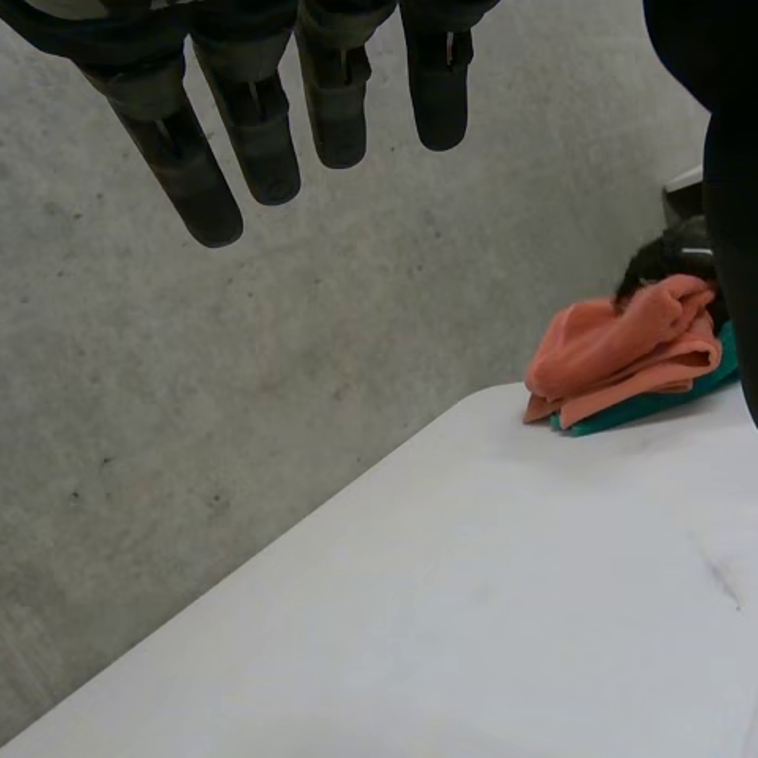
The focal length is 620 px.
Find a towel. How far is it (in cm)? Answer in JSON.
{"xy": [604, 354], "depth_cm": 60.6}
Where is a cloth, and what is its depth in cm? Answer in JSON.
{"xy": [649, 403], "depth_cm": 61.0}
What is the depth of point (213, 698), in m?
0.439
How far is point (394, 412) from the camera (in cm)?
86.2
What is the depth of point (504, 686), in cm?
33.8
